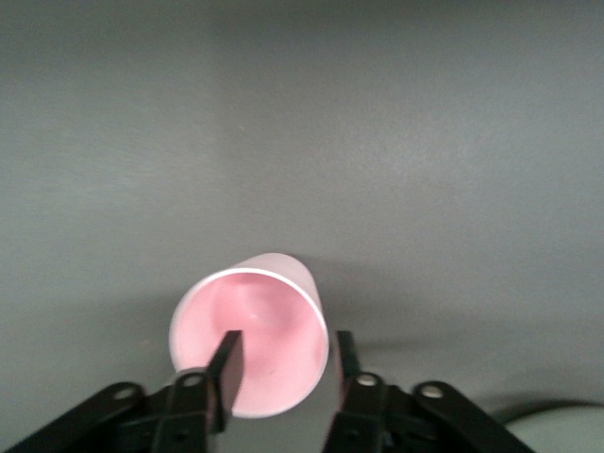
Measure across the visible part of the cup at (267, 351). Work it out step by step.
Actual size ≈ 7.2 cm
Edge pixels: (190, 291), (313, 388)
Size in pixels = sqrt((313 - 190)^2 + (388 - 291)^2) = 157 px
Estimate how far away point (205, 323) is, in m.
0.185
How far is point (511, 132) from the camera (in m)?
0.246
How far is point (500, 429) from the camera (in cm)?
9.3
